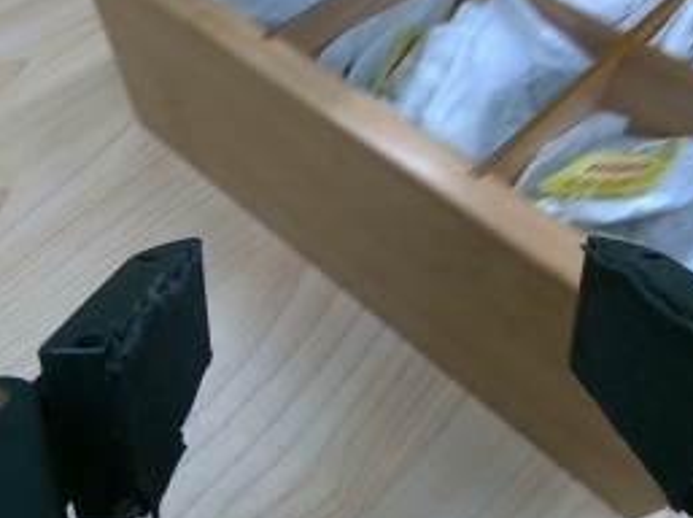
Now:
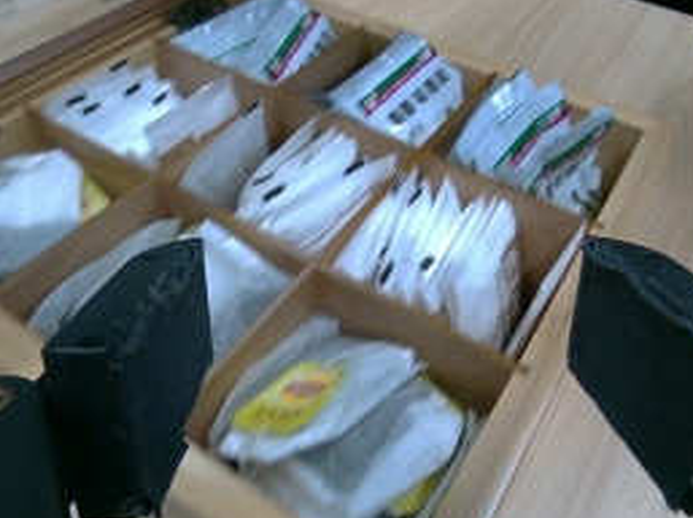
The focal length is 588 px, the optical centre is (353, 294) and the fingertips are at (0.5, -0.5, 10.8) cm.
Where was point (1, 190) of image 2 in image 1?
out of view
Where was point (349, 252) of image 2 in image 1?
[666, 31]
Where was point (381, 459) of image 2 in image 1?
out of view
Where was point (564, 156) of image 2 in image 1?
out of view
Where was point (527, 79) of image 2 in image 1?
out of view
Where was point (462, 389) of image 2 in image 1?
out of view
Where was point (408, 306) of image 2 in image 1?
out of view
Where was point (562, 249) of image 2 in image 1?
out of view
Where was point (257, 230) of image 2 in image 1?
[556, 1]
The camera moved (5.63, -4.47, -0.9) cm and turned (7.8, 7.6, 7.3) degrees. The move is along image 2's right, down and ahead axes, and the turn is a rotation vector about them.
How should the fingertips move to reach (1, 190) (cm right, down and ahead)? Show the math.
In image 1: out of view, so can't triangulate
Depth: about 21.0 cm
Right of the camera: about -12.7 cm
Down from the camera: about -3.8 cm
Offset = (right, down, depth) - fingertips = (-12.7, -3.8, 21.0) - (0.5, -0.5, 10.8) = (-13.2, -3.3, 10.2) cm
Would the fingertips close on that exact spot? no
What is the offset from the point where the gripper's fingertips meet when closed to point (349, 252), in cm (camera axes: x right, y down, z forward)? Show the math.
In image 1: (666, 31)
Lens distortion: small
With the camera's turn undone = (666, 31) rotated by (-7.8, -7.6, -7.3) degrees = (533, 105)
Disparity in x = 533 - 349 = 184 px
Pixels from centre = 533 - 353 = 180 px
Depth = (focal length * move right - pixels from centre * move ahead) / disparity = (588 * 5.63 - 180 * (-0.9)) / 184 = (3310.44 - (-162)) / 184 = 3472.44 / 184 = 18.9 cm
Right of the camera = (x - centre x) * depth / focal length = (349 - 353) * 18.9 / 588 = -0.1 cm
Down from the camera = (y - centre y) * depth / focal length = (252 - 294) * 18.9 / 588 = -1.3 cm
Offset = (right, down, depth) - fingertips = (-0.1, -1.3, 18.9) - (0.5, -0.5, 10.8) = (-0.6, -0.8, 8.1) cm
Would the fingertips close on that exact spot? no
